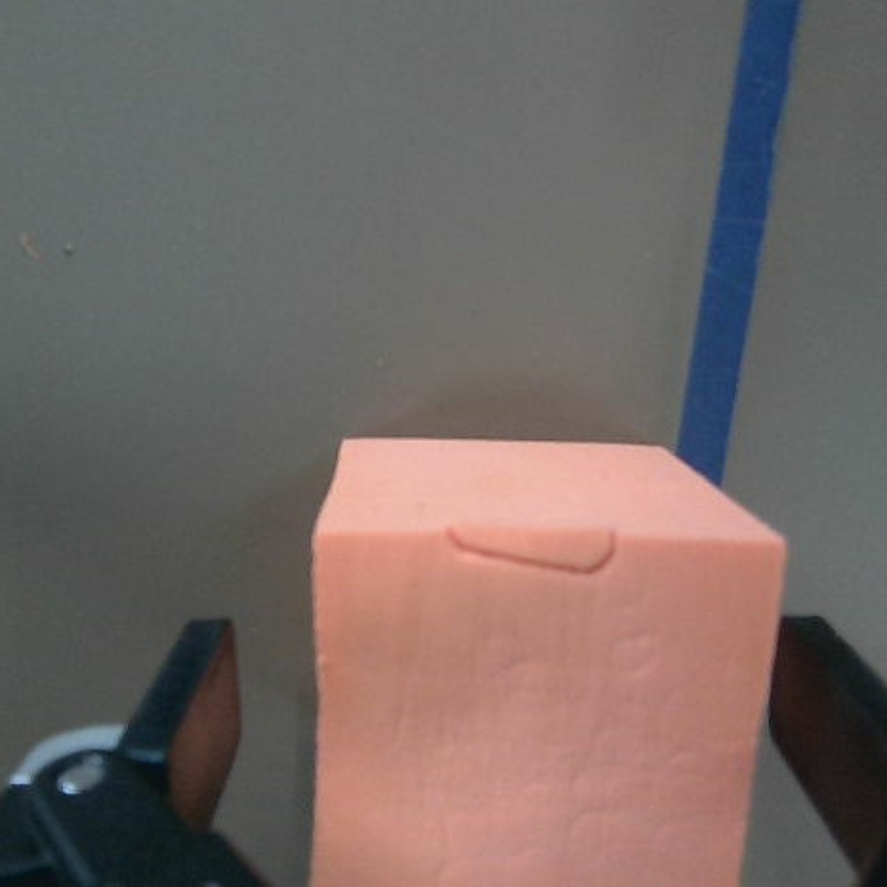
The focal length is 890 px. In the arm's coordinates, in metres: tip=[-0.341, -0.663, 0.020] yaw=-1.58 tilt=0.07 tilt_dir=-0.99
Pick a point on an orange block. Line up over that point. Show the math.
Orange block: pixel (546, 615)
Spot straight below the gripper: (501, 643)
Error right in the picture ≈ 0.002 m
Error up in the picture ≈ 0.021 m
Picture right, in the arm's axes = (cos(yaw), sin(yaw)) = (cos(-1.58), sin(-1.58)) = (-0.009, -1.000)
Picture up, in the arm's axes = (-sin(yaw), cos(yaw)) = (1.000, -0.009)
Move = error right × picture right + error up × picture up = 0.002 × (-0.009, -1.000) + 0.021 × (1.000, -0.009) = (0.021, -0.002) m
New position = tip + move = (-0.341, -0.663) + (0.021, -0.002) = (-0.320, -0.665) m
Distance to move = √(0.021² + (-0.002)²) = 0.021 m
Already lined up (within 0.02 m)? 0.021 ≥ 0.02, so no
